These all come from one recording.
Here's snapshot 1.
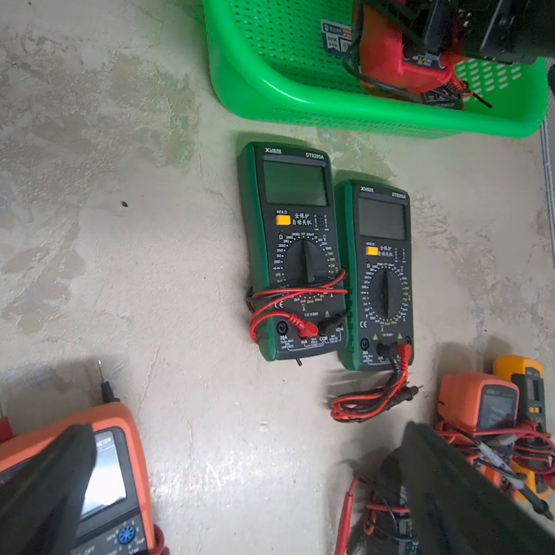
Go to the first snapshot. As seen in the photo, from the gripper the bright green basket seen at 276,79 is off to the right.
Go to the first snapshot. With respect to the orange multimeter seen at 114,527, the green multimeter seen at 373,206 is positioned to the right in the frame.
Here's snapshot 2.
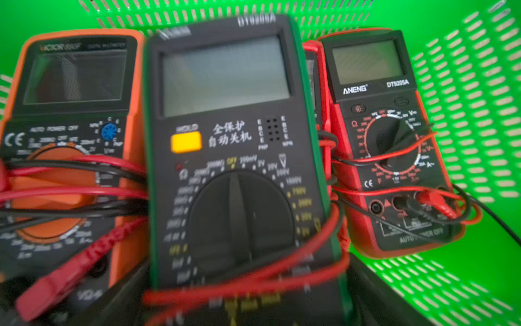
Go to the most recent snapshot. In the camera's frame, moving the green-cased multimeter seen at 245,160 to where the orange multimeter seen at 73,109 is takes 10.3 centimetres left, 2.8 centimetres up and 2.5 centimetres forward.
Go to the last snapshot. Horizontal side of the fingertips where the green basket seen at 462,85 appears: right
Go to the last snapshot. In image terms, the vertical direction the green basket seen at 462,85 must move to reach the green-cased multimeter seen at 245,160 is down.
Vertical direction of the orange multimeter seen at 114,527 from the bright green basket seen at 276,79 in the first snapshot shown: down
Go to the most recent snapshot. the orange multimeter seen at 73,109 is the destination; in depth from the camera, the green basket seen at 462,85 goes closer
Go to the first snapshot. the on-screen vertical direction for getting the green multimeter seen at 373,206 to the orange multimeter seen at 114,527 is down
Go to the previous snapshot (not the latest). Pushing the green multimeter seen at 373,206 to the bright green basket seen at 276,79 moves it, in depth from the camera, closer
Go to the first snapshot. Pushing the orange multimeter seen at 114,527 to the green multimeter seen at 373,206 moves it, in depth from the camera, farther
